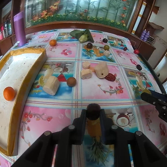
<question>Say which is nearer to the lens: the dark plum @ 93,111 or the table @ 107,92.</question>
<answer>dark plum</answer>
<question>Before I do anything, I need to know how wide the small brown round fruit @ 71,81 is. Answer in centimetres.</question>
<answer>2.2</answer>
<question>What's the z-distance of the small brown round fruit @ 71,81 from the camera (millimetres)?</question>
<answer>169</answer>
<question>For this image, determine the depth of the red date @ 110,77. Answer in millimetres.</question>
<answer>205</answer>
